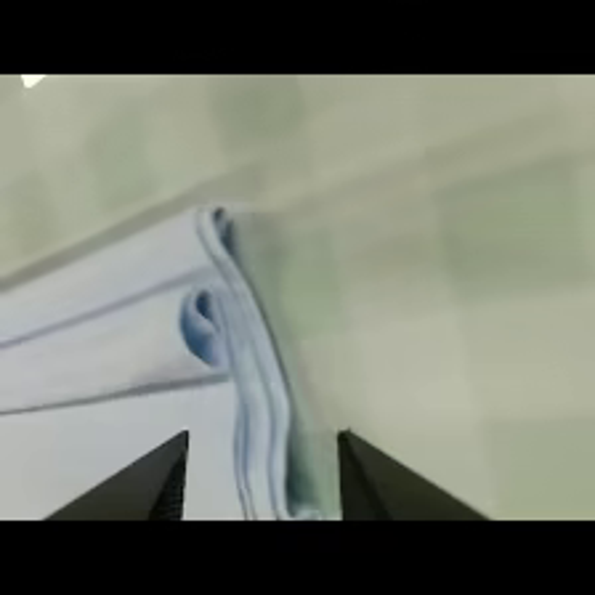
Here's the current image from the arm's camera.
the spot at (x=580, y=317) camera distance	7 in.
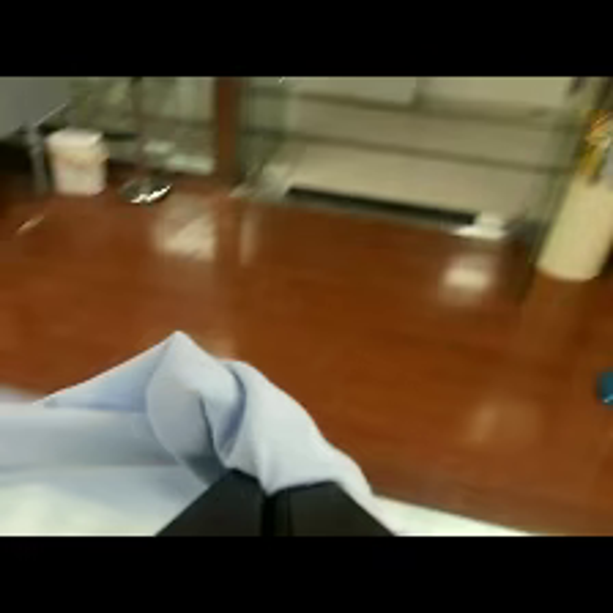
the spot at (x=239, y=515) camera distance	6 in.
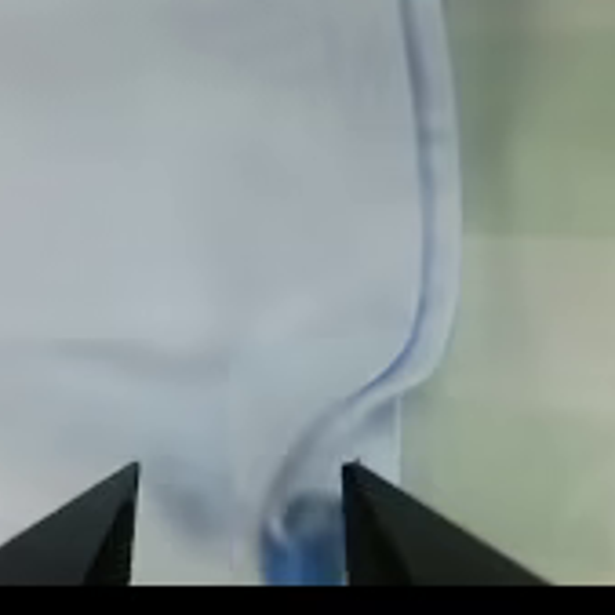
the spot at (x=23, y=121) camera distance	9 in.
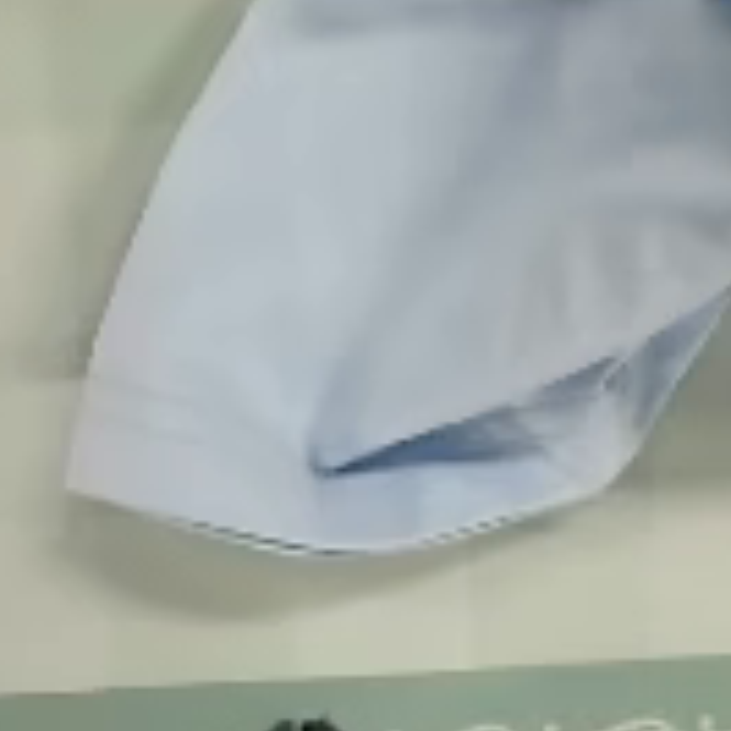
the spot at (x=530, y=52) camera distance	11 in.
